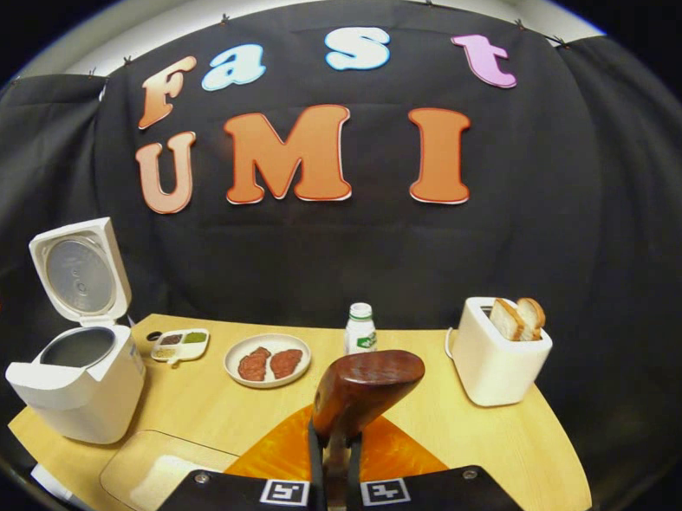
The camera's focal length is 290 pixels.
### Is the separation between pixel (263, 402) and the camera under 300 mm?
Nope

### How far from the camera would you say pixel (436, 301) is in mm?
752

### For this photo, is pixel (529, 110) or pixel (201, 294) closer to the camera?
pixel (529, 110)

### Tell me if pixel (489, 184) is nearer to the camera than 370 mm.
Nope

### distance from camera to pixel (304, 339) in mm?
705

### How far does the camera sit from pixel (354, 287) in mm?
782

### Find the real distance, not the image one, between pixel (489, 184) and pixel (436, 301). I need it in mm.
402

